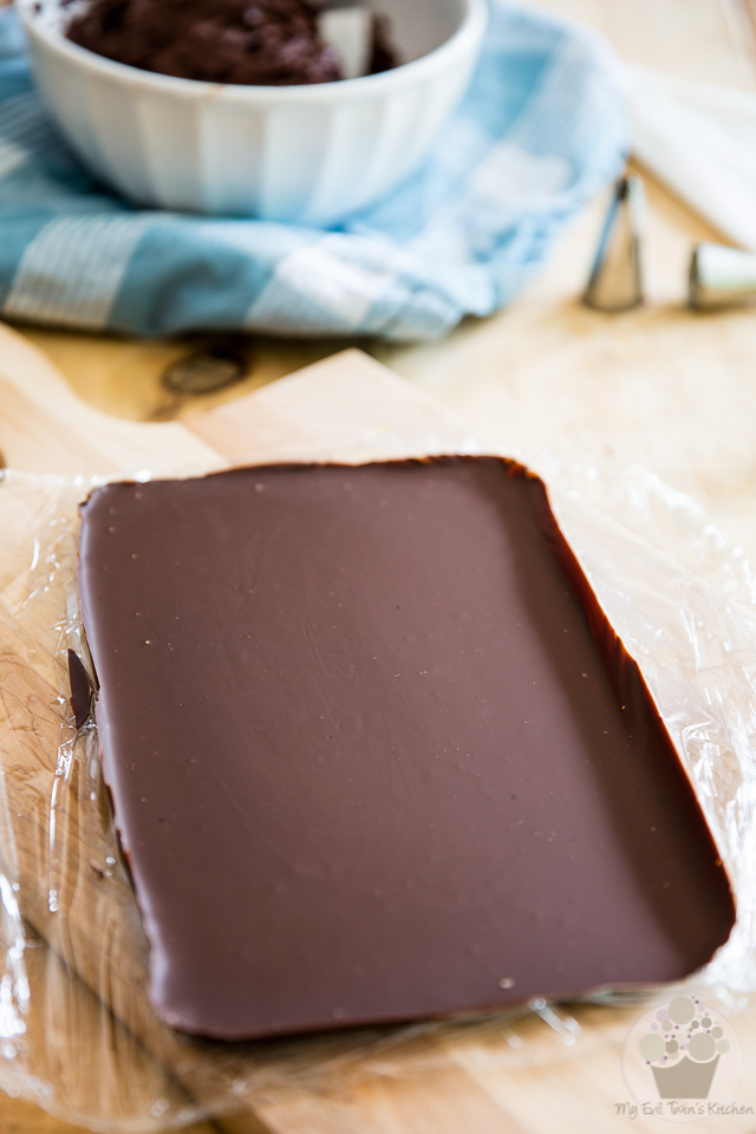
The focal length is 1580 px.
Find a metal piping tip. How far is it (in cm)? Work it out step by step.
Pixel: (619, 252)
Edge pixels: (608, 311), (632, 176)
Size in the image = √((632 - 608)² + (311 - 176)²) = 137 px
Real size ≈ 3.7 cm
Depth = focal length · real size / size in the image = 1580 · 3.7 / 137 = 42.7 cm
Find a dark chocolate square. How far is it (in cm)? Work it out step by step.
Pixel: (382, 750)
Edge pixels: (84, 519), (679, 977)
Size in the image = √((679 - 84)² + (977 - 519)²) = 751 px
Real size ≈ 13.5 cm
Depth = focal length · real size / size in the image = 1580 · 13.5 / 751 = 28.4 cm
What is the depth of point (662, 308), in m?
0.445
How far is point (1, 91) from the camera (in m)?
0.458
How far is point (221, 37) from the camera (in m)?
0.400
